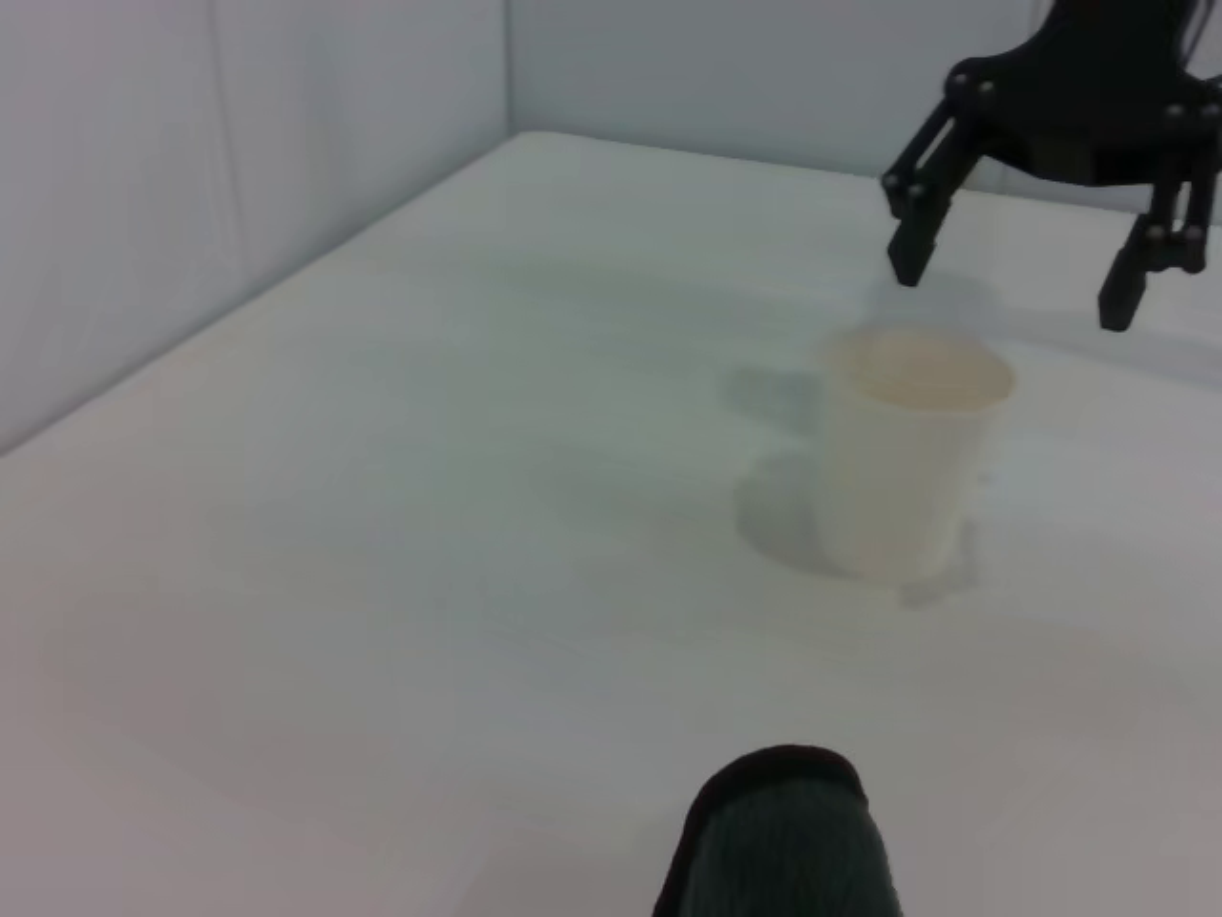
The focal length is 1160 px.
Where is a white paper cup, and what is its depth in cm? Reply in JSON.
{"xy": [913, 478], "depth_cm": 41.1}
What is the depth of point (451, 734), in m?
0.365
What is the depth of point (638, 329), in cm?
63.3
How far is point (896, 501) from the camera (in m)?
0.419
